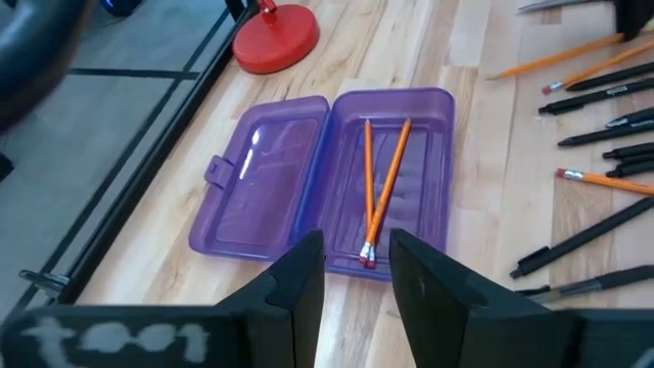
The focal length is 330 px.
[request] Is nudging the black pen at (546, 255) to the right in the camera frame the way to close the gap between it and the gripper?
[reply] No
[request] Suppose the orange pencil at (366, 126) gets towed away from the black pen at (546, 255). Which side of the orange pencil at (366, 126) is at the back, right or left?
[reply] Right
[request] If a horizontal line sweeps up the photo from its bottom edge, which would it touch first, the orange pencil at (366, 126) or the black pen at (546, 255)?
[reply] The black pen
[request] Would `dist(the orange pencil at (366, 126)) < dist(the black pen at (546, 255))` evaluate to true, with dist measured from the camera?
[reply] No
